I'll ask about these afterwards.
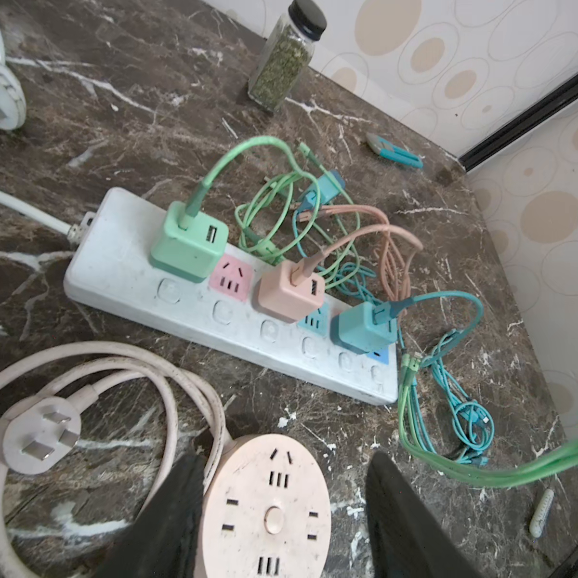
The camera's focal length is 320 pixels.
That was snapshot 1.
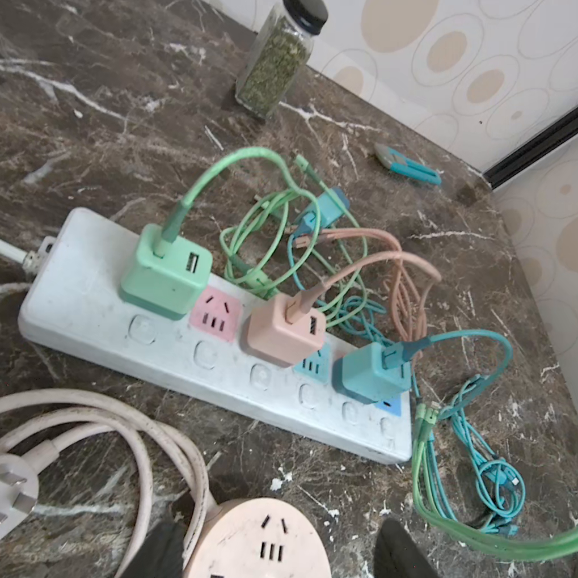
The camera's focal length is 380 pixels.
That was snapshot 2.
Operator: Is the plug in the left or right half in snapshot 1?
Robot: Left.
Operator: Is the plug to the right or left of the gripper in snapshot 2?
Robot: Left.
